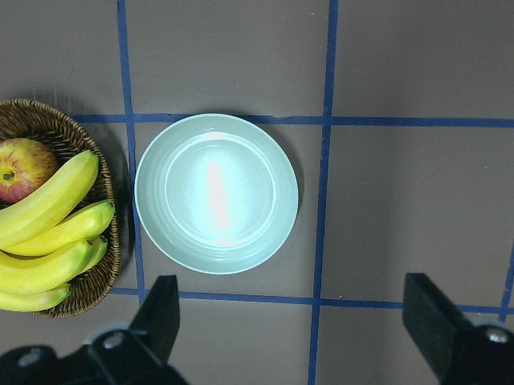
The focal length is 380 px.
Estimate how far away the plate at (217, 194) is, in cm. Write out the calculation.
Actual span: about 19.5 cm
Edges: (135, 194), (297, 194)
Apparent span = 297 - 135 = 162 px
Depth = focal length * actual span / apparent span = 380 * 19.5 / 162 = 45.7 cm
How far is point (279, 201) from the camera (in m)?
0.45
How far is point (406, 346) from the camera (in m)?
0.51
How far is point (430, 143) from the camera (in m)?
0.44
